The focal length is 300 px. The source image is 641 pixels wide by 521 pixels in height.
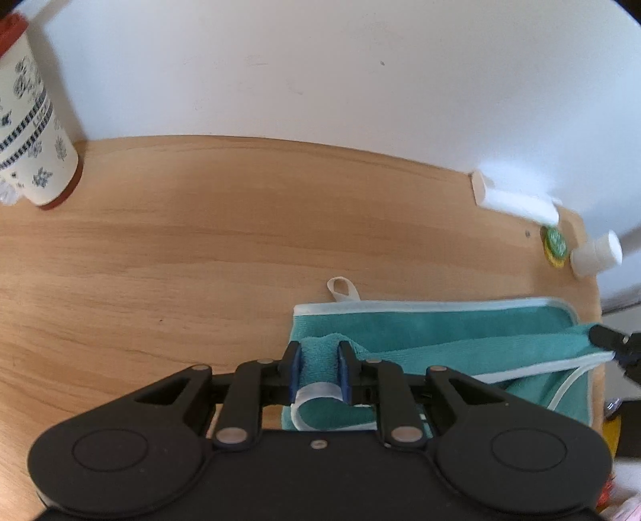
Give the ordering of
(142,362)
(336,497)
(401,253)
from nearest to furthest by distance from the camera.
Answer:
(336,497), (142,362), (401,253)

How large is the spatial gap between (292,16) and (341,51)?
41 mm

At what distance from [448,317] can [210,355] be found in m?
0.186

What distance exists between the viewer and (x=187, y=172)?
0.754 feet

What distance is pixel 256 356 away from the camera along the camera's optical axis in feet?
0.661

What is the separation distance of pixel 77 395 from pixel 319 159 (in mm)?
288

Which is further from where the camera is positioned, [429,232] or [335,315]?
[429,232]

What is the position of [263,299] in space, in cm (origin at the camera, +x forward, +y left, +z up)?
(21.3, 4.0, -2.1)

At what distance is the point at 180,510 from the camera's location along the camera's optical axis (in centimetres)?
3.4

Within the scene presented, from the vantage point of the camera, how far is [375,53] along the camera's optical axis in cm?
15.9

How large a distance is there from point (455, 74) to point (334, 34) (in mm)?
92

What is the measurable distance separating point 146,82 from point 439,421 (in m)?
0.264

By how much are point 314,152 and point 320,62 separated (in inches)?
3.64

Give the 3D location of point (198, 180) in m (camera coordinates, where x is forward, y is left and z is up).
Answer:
(0.229, 0.101, 0.075)

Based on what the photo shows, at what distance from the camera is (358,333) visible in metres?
0.207

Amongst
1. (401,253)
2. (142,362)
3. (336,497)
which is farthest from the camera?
(401,253)

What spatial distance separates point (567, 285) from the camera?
10.81 inches

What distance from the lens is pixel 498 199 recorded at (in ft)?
0.862

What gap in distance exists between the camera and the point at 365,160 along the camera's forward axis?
10.27 inches

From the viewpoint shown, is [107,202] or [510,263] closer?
[107,202]

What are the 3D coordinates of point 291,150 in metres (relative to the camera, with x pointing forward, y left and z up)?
(0.251, 0.023, 0.106)

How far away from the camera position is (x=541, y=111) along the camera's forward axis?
0.588ft

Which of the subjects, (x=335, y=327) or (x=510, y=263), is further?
(x=510, y=263)
